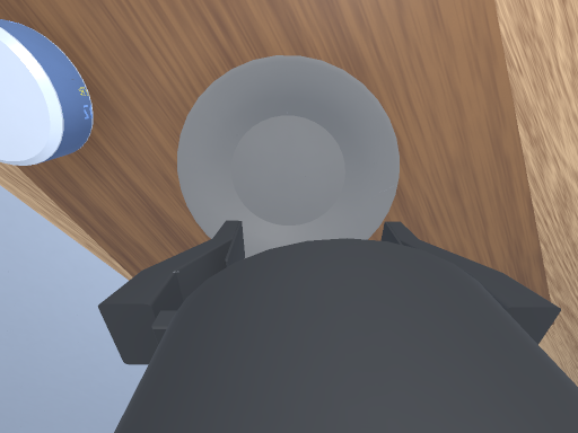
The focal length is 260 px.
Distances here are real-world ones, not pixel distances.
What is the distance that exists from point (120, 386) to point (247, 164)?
2246 millimetres

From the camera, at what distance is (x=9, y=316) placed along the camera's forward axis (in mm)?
1475

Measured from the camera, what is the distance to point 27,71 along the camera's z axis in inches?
5.74

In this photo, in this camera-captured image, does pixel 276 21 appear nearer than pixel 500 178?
Yes

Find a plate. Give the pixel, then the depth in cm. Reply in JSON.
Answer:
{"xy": [288, 155], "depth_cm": 19.2}

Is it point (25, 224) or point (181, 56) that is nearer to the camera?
point (181, 56)

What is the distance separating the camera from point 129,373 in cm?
167.9

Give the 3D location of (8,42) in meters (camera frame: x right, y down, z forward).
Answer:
(-0.153, -0.095, 0.141)

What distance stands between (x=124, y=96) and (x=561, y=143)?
312 mm

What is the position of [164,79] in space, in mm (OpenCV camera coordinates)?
(-85, -93, 176)

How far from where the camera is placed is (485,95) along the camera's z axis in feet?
0.565

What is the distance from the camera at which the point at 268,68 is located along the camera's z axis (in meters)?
0.154

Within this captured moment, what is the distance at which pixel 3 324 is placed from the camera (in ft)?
4.950

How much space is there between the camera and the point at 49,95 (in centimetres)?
15.3

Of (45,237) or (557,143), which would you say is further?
(45,237)

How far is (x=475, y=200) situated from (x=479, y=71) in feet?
0.306

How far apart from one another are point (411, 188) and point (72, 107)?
0.243m

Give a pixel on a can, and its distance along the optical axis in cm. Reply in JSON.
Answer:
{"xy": [38, 99], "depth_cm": 15.2}

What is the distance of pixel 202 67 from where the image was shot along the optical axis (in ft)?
0.564
